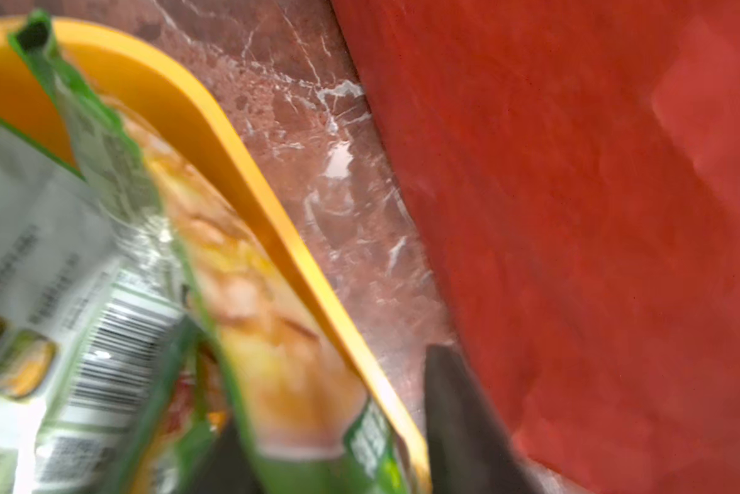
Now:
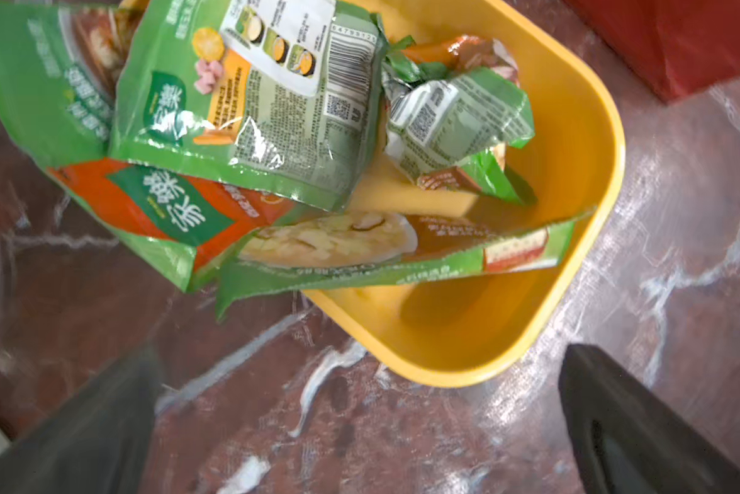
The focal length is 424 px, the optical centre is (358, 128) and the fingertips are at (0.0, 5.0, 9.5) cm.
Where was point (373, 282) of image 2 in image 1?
out of view
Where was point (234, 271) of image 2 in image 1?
out of view
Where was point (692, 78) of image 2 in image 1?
[540, 455]
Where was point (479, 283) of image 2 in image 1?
out of view
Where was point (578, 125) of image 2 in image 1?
out of view
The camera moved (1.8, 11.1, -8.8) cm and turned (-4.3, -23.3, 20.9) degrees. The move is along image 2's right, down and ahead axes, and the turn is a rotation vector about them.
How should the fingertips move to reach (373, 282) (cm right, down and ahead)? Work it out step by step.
Match in image 1: out of view, so can't triangulate
Depth by eye ≈ 14.5 cm
Right of the camera ≈ 0.5 cm
Down from the camera ≈ 4.9 cm
Offset = (right, down, depth) - fingertips = (0.5, 4.9, 14.5) - (0.0, 5.0, 9.5) = (0.5, -0.1, 5.0) cm
Between the fingers? no
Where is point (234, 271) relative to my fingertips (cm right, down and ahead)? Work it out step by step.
Match in image 1: out of view, so can't triangulate
Depth by eye ≈ 15.1 cm
Right of the camera ≈ -4.4 cm
Down from the camera ≈ 4.8 cm
Offset = (right, down, depth) - fingertips = (-4.4, 4.8, 15.1) - (0.0, 5.0, 9.5) = (-4.4, -0.2, 5.6) cm
Between the fingers? no
